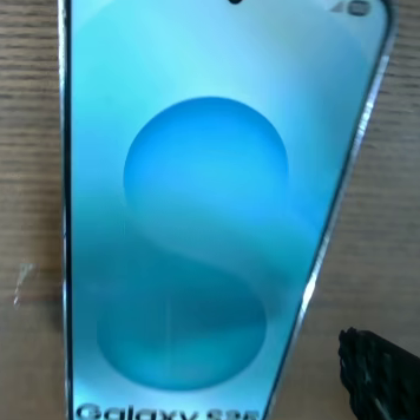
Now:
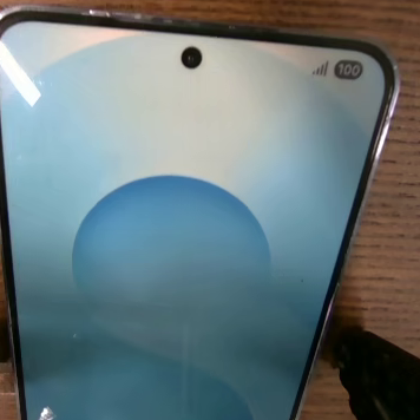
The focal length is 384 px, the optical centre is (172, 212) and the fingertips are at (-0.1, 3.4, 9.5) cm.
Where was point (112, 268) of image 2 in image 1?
[159, 177]
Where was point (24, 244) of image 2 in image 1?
[83, 160]
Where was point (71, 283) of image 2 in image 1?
[121, 194]
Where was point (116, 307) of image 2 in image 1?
[160, 213]
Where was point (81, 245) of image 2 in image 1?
[132, 159]
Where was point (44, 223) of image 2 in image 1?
[102, 140]
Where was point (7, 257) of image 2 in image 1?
[67, 172]
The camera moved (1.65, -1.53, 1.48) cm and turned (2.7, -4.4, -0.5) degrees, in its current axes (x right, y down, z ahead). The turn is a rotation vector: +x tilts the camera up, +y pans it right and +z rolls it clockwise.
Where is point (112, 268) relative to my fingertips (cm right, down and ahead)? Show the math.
Match in image 1: (159, 177)
Lens distortion: small
Corrected for the turn = (159, 177) rotated by (-2.7, 4.4, 0.5) degrees = (189, 195)
Disparity in x = 189 − 112 = 77 px
Pixels from centre = 189 − 172 = 17 px
Depth = (focal length × move right − pixels from centre × move ahead) / disparity = (384 × 1.65 − 17 × 1.48) / 77 = (633.6 − 25.16) / 77 = 608.44 / 77 = 7.9 cm
Right of the camera = (x − centre x) × depth / focal length = (112 − 172) × 7.9 / 384 = -1.2 cm
Down from the camera = (y − centre y) × depth / focal length = (268 − 212) × 7.9 / 384 = 1.2 cm
From the fingertips = (right, down, depth) − fingertips = (-1.2, 1.2, 7.9) − (-0.1, 3.4, 9.5) = (-1.1, -2.2, -1.6) cm
Between the fingers? no
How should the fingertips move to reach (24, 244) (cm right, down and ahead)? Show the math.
Match in image 1: (83, 160)
Lens distortion: small
Corrected for the turn = (83, 160) rotated by (-2.7, 4.4, 0.5) degrees = (114, 178)
Disparity in x = 114 − 24 = 90 px
Pixels from centre = 114 − 172 = -58 px
Depth = (focal length × move right − pixels from centre × move ahead) / disparity = (384 × 1.65 − (-58) × 1.48) / 90 = (633.6 − (-85.84)) / 90 = 719.44 / 90 = 8.0 cm
Right of the camera = (x − centre x) × depth / focal length = (24 − 172) × 8.0 / 384 = -3.1 cm
Down from the camera = (y − centre y) × depth / focal length = (244 − 212) × 8.0 / 384 = 0.7 cm
From the fingertips = (right, down, depth) − fingertips = (-3.1, 0.7, 8.0) − (-0.1, 3.4, 9.5) = (-3.0, -2.7, -1.5) cm
Between the fingers? no
